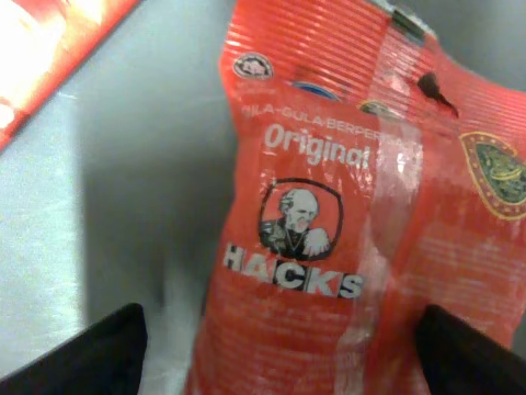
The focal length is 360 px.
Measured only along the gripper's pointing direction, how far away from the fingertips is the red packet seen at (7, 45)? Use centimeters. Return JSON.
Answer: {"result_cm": 1.7}
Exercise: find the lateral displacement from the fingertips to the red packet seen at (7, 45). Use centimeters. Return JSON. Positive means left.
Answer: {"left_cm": 6.1}
